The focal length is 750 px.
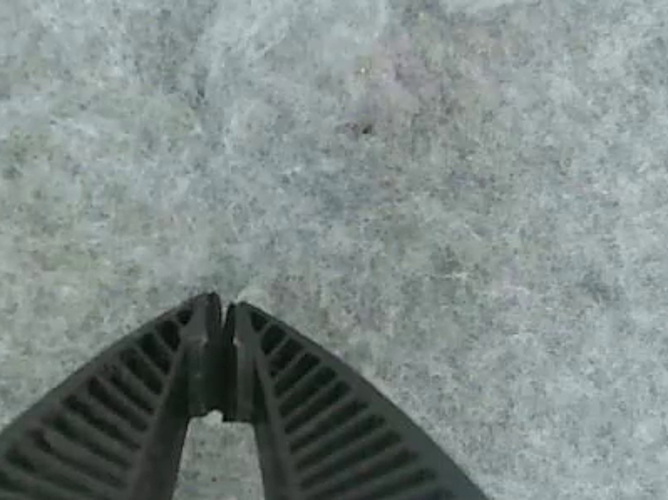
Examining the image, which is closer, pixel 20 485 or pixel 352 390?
pixel 20 485

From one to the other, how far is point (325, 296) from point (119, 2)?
69mm

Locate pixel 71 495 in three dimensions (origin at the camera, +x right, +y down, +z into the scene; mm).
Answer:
(-29, 27, 85)

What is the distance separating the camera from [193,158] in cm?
14.2

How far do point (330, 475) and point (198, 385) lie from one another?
3.1 cm

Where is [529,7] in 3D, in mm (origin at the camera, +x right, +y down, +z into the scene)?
(43, -54, 168)

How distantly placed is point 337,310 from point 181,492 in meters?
0.04

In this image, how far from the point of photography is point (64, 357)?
132 mm

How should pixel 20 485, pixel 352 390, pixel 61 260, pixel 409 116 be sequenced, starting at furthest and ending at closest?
pixel 409 116 > pixel 61 260 > pixel 352 390 > pixel 20 485

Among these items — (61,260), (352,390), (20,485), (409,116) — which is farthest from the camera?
(409,116)

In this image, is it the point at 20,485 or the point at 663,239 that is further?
the point at 663,239

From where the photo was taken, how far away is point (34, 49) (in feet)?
0.43

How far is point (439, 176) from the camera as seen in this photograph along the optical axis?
159 mm

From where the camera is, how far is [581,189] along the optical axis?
0.17 meters

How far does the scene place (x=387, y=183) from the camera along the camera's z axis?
15.5 centimetres

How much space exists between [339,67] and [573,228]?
2.46 inches

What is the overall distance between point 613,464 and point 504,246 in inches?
2.04

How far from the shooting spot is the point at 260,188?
5.74 inches

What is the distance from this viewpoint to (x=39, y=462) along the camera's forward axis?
8.9 cm

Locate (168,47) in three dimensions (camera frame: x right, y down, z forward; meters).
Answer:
(-0.032, -0.039, 0.141)

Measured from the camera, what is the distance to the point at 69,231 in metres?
0.13

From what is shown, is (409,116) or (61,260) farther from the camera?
(409,116)
